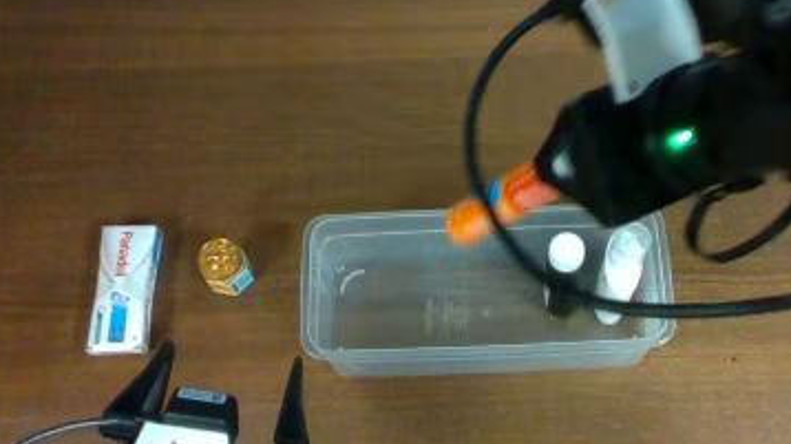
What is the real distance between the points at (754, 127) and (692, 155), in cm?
4.2
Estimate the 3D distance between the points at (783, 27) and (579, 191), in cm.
17.7
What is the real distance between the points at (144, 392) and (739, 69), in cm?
49.1
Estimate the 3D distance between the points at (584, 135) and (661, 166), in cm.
4.0
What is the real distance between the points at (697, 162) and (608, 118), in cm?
4.9
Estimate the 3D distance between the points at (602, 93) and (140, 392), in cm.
42.2
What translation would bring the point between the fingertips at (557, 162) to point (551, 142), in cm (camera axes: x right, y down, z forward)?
-0.6, -0.8, -3.3
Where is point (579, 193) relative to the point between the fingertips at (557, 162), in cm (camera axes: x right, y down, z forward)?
0.9, 2.0, -4.7
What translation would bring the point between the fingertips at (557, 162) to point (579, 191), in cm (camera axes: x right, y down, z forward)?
0.9, 1.9, -4.8
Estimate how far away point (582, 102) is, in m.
0.48
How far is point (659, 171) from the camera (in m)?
0.49
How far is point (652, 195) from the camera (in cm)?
49.7
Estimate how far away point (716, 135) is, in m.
0.45
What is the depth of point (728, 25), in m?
0.41
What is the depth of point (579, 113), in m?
0.48
